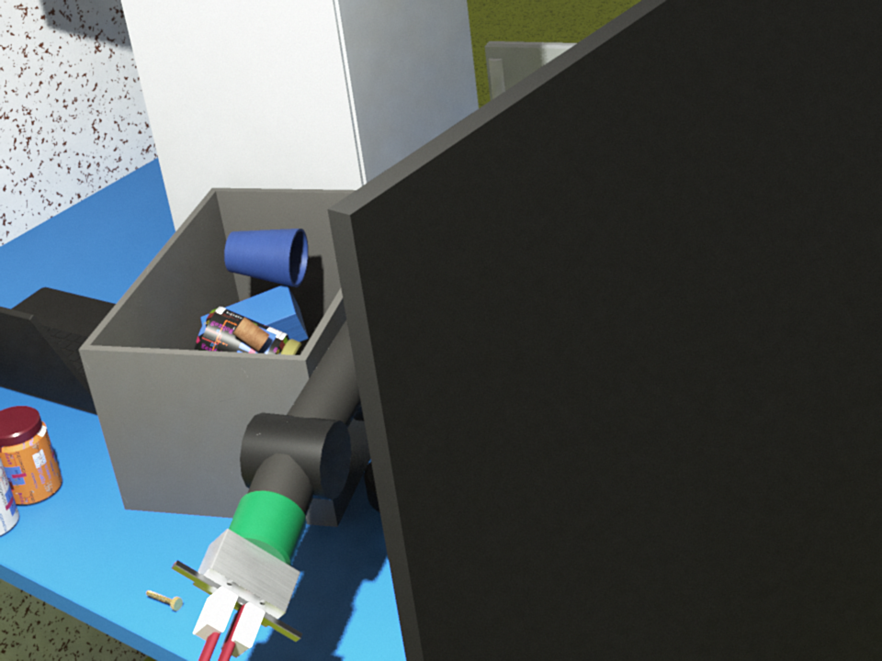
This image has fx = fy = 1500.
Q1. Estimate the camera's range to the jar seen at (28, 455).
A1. I'd say 6 ft.

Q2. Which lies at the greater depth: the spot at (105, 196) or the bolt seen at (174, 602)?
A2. The spot at (105, 196) is more distant.

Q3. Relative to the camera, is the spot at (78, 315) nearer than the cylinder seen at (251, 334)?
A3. nope

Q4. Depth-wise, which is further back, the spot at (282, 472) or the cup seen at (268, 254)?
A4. That's the cup seen at (268, 254).

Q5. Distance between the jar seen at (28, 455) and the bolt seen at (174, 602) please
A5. I get 1 ft.

